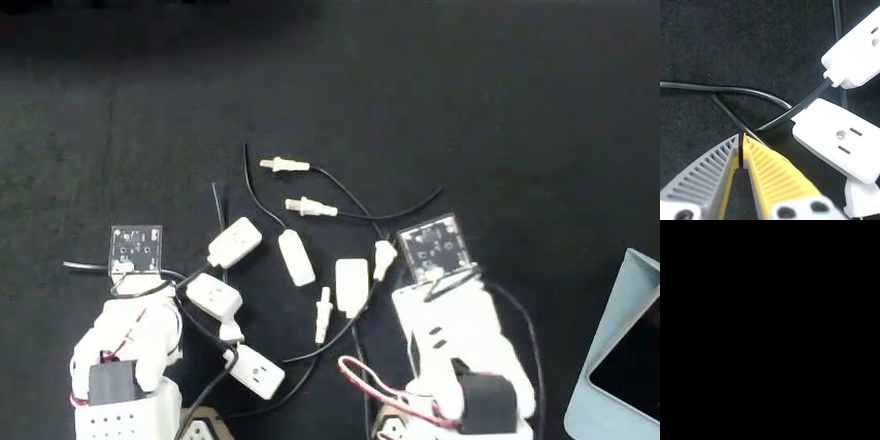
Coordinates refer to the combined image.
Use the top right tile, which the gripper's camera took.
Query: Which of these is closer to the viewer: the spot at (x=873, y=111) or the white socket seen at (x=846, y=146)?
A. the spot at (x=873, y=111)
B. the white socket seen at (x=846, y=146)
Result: B
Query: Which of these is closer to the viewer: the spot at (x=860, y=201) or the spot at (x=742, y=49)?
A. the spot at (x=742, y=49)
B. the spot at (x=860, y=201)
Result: B
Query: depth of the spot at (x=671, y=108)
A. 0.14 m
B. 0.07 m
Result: A
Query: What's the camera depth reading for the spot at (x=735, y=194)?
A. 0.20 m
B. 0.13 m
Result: B
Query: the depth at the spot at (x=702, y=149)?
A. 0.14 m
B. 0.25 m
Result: A
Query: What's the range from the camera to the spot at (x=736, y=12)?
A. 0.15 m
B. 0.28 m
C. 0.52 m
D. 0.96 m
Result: A
